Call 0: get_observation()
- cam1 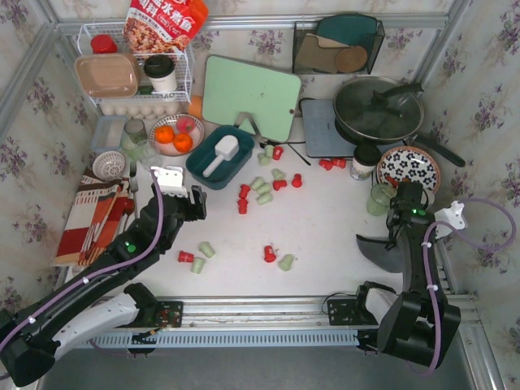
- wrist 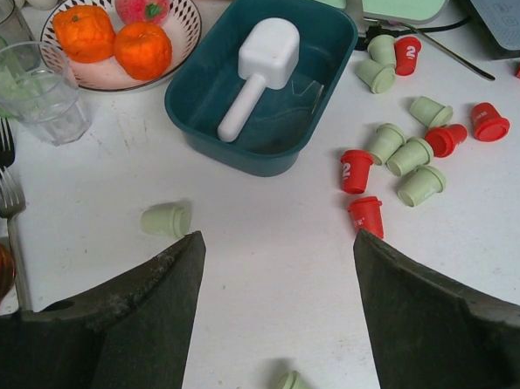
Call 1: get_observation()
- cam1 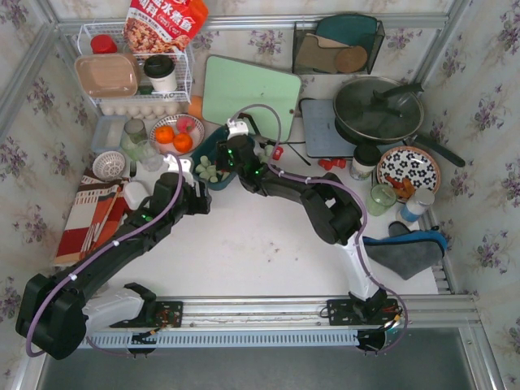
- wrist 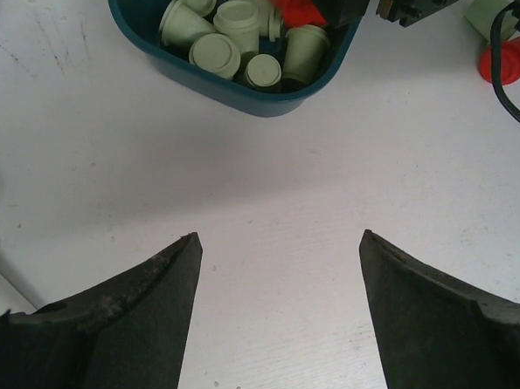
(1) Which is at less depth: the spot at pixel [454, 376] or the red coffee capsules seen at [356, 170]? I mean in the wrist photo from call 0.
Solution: The spot at pixel [454, 376].
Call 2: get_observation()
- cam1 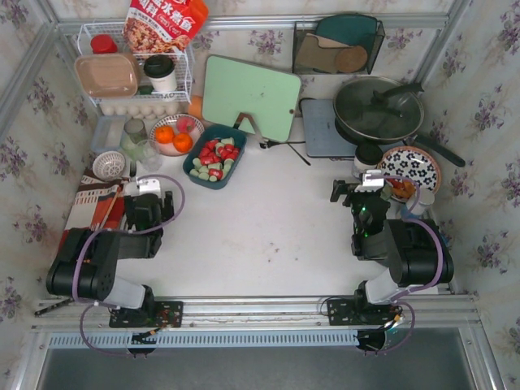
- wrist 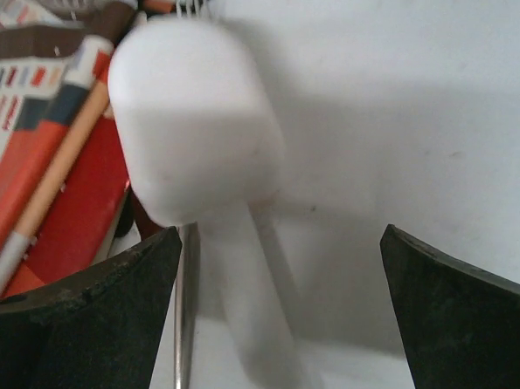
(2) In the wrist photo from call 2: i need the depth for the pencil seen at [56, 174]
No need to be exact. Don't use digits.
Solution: One hundred eighty-one millimetres.
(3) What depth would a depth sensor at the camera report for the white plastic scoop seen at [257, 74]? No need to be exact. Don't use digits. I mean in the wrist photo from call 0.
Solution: Four hundred thirty millimetres.
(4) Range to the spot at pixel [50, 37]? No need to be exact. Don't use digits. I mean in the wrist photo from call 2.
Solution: Two hundred twenty-one millimetres.
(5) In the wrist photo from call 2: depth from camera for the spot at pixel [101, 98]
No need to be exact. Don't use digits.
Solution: One hundred eighty-eight millimetres.
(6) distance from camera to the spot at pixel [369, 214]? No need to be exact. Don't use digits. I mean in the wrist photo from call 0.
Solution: Three hundred forty-five millimetres.
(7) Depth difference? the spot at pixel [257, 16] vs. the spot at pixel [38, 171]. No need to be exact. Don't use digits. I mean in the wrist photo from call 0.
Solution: Sixty millimetres.
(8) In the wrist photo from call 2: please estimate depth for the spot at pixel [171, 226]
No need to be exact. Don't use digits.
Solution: One hundred thirty-nine millimetres.
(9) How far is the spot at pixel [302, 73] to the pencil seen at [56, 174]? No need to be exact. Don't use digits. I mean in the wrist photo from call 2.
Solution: One hundred forty-two millimetres.
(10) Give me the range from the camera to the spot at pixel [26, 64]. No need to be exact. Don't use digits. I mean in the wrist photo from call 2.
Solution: Two hundred twenty-two millimetres.
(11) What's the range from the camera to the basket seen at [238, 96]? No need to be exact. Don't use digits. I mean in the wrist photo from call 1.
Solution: Two hundred twenty-three millimetres.
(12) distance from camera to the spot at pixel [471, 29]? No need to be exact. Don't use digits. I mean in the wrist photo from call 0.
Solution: Five hundred one millimetres.
